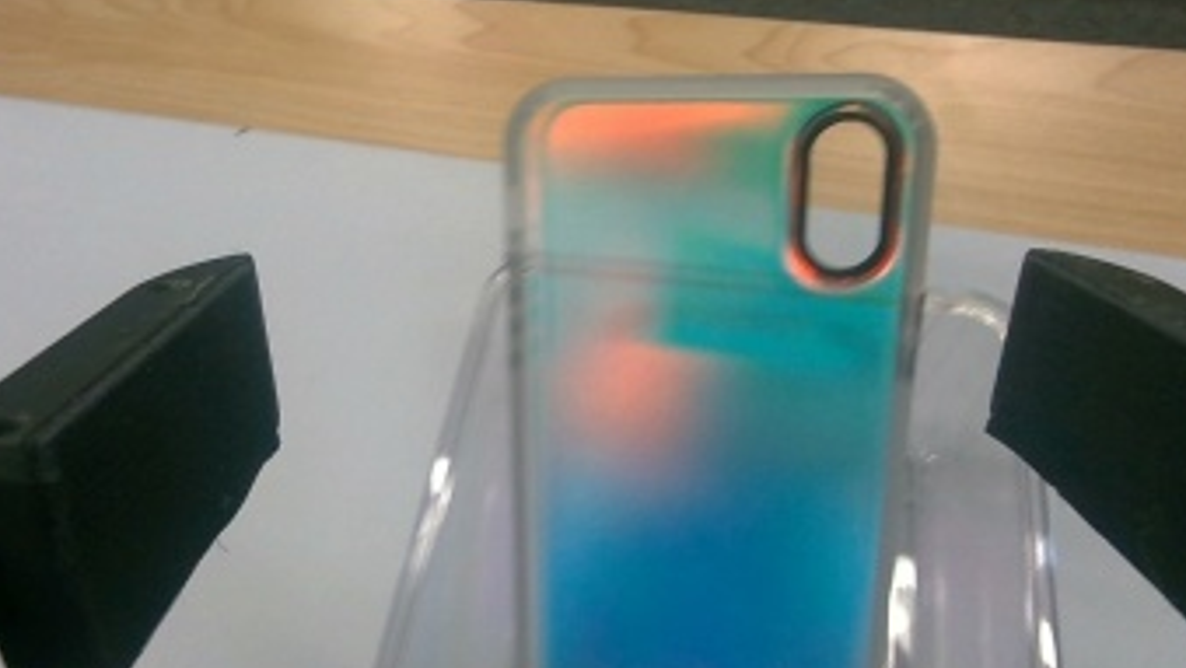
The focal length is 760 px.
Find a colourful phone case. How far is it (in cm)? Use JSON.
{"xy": [711, 354], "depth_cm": 13.6}
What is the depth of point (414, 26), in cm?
34.2
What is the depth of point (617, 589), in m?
0.135
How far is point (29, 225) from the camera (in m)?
0.289
